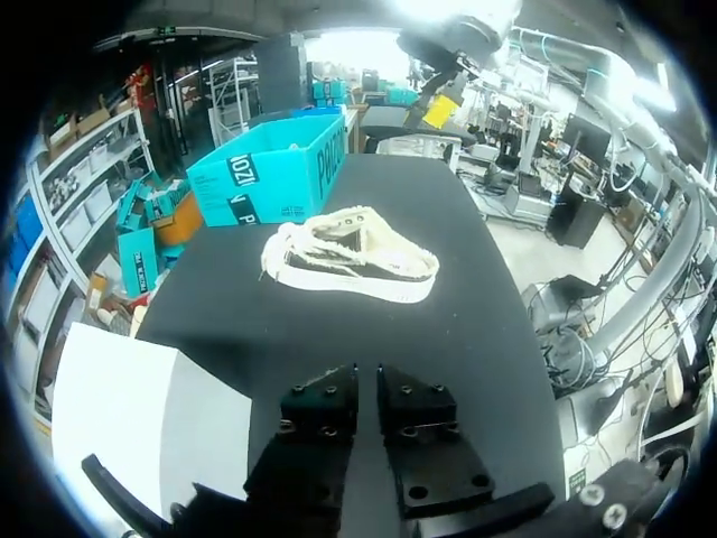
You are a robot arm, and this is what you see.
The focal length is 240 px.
**The surface at (202, 378) from the shoe at (352, 257), distance? (Unit: centimeters)**
20.9

**The surface at (426, 105) from the surface at (445, 142), distance? (Unit: centimeters)**
111.1

**The surface at (420, 107) from the surface at (306, 176), distance? (Unit: centimeters)**
22.7

**The surface at (334, 160) from the surface at (263, 148), distance? (Unit: centimeters)**
30.3

**Find the depth of the surface at (445, 142). (Unit: centimeters)**
117.5

**How far into the scene is the surface at (202, 378), counting from the camera? (Unit: centimeters)**
14.9

